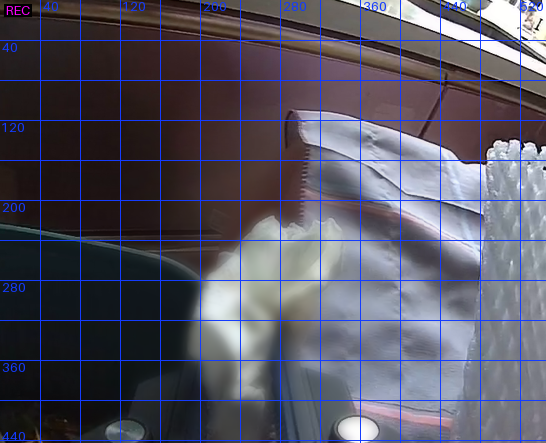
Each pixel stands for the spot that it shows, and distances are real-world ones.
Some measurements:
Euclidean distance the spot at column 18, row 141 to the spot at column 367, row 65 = 17.4 inches
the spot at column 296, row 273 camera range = 5.0 inches
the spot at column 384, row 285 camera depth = 10.9 inches
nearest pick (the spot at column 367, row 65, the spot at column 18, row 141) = the spot at column 18, row 141
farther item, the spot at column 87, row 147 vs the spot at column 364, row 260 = the spot at column 87, row 147
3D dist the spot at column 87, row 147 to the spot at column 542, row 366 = 20.2 inches
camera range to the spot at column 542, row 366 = 6.0 inches
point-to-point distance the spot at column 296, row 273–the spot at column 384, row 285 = 6.4 inches
